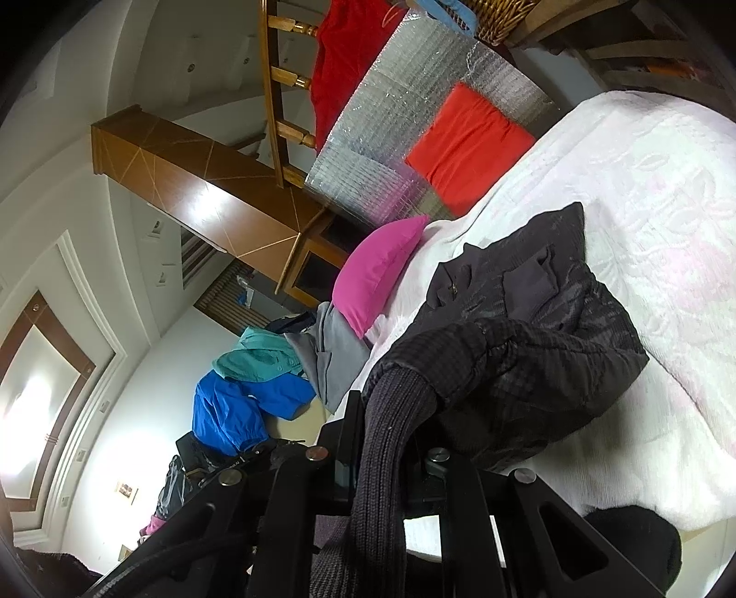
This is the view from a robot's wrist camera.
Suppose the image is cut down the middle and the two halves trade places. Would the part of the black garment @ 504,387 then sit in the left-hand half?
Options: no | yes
yes
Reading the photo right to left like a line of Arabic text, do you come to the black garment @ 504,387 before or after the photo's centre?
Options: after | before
before
